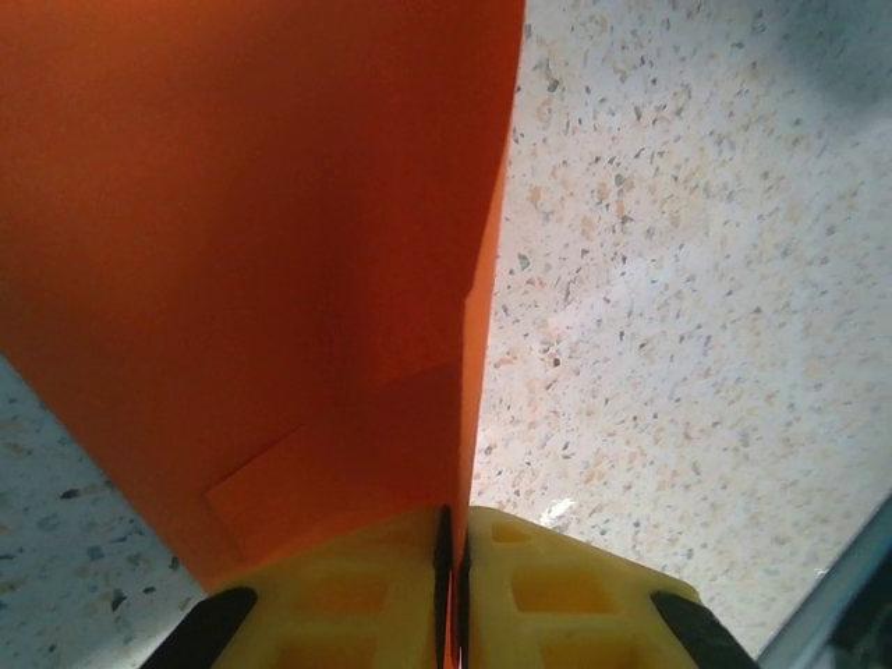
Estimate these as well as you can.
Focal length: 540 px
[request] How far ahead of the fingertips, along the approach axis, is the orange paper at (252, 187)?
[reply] 1.6 centimetres.
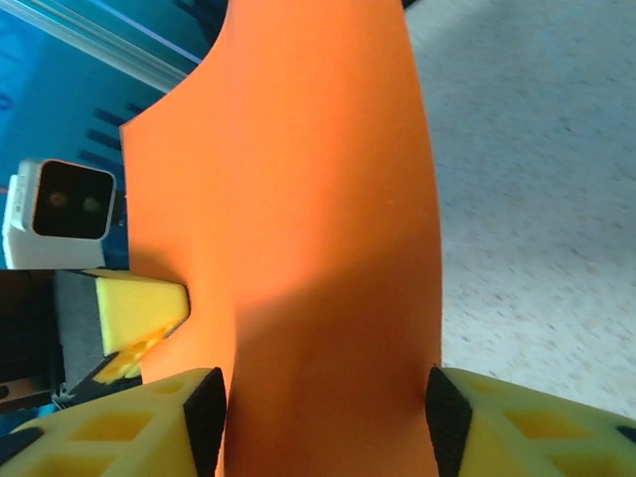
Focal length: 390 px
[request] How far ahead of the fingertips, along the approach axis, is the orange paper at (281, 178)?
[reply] 2.6 centimetres.
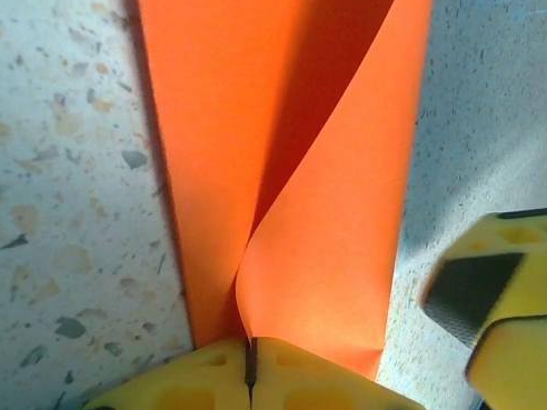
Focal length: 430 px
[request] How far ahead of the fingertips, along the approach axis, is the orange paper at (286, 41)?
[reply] 1.8 centimetres.
